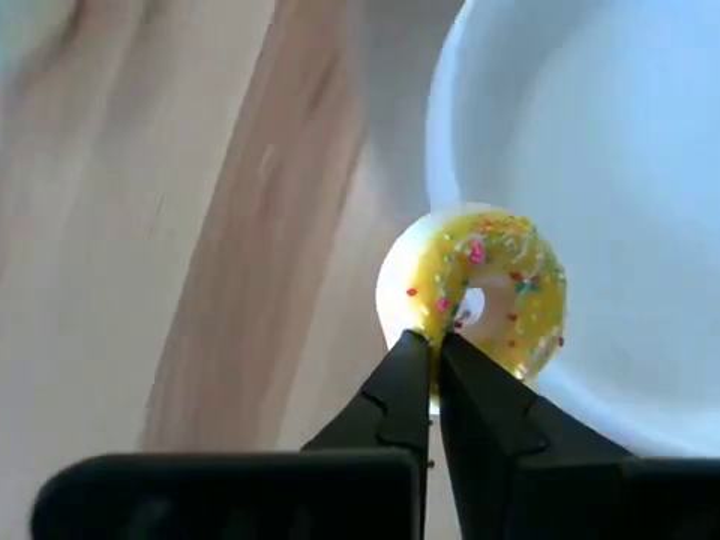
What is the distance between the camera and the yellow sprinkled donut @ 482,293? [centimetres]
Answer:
10.9 centimetres
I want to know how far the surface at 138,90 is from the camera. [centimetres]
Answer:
17.3 centimetres
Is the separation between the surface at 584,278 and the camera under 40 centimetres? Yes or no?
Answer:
yes
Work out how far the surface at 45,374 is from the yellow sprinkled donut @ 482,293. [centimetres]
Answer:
14.1 centimetres
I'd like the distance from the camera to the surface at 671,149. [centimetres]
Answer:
16.5 centimetres
